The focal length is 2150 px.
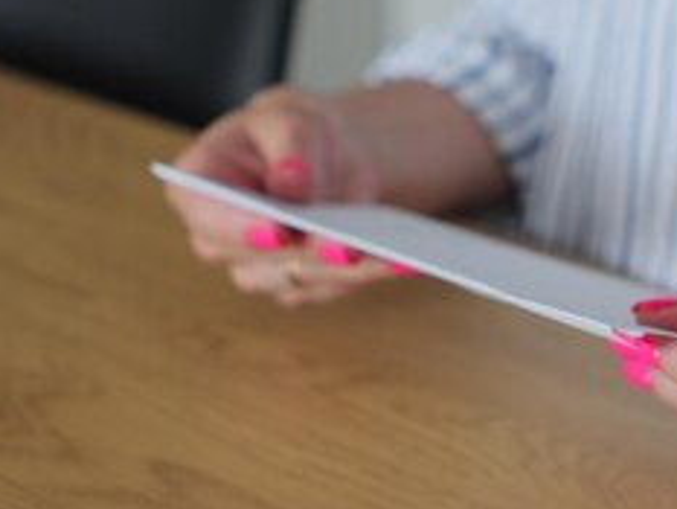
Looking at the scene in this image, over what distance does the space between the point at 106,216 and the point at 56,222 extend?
0.03 m

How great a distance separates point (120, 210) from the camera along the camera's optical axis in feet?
3.65

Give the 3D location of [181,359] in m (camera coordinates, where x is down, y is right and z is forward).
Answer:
(0.05, -0.07, 0.95)

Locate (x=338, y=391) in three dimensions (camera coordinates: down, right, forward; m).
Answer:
(0.06, 0.00, 0.91)

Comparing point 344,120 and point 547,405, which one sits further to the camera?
point 344,120

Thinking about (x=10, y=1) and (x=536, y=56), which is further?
(x=10, y=1)

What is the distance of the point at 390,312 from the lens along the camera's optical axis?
99 cm

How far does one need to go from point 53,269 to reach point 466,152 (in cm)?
26

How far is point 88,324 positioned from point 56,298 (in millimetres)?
37

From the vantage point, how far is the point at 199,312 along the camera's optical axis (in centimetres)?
100

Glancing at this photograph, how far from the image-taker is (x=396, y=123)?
3.79ft

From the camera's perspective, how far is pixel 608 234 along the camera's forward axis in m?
1.19

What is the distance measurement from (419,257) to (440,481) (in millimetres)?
88

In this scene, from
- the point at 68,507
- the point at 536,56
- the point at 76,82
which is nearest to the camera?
the point at 68,507

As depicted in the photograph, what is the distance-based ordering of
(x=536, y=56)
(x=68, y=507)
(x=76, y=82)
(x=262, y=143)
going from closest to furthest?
1. (x=68, y=507)
2. (x=262, y=143)
3. (x=536, y=56)
4. (x=76, y=82)

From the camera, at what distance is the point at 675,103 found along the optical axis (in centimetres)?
115

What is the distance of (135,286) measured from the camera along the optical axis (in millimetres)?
1023

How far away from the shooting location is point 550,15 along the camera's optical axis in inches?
48.5

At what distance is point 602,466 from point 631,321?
0.09 m

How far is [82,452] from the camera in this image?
2.83 feet

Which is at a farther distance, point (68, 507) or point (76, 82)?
point (76, 82)

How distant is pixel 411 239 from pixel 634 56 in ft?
0.99

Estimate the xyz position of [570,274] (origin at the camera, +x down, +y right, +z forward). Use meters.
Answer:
(0.01, 0.09, 0.87)
